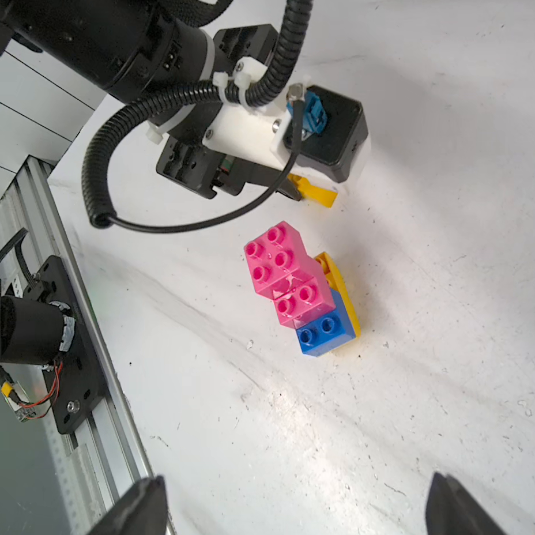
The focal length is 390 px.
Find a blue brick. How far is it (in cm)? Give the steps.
Location: (328, 331)
Opposite edges: (297, 337), (346, 312)
Size in pixels = sqrt((346 - 297)^2 + (337 - 312)^2) = 55 px
Physical size: about 3.5 cm
Distance = focal length * physical size / size in pixels = 390 * 3.5 / 55 = 24.8 cm
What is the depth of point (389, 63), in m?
0.310
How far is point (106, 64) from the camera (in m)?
0.187
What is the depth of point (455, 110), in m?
0.274
